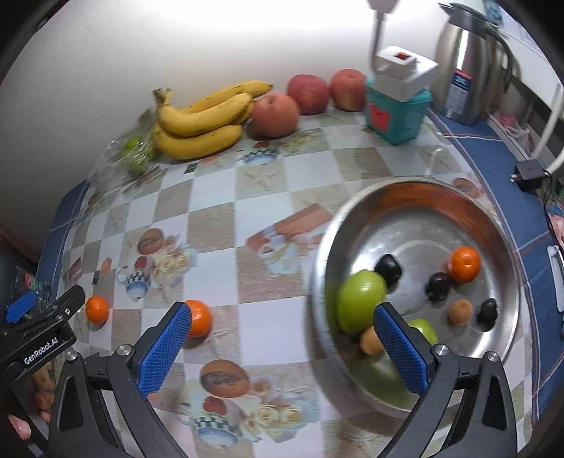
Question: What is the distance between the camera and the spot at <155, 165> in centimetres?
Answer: 34.3

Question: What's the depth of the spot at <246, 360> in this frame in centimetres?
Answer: 17.8

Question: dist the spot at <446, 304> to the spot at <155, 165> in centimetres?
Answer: 48.7

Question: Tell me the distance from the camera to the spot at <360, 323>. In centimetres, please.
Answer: 15.4

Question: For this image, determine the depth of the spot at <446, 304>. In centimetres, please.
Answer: 16.2

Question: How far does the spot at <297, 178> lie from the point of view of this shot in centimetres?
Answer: 25.7

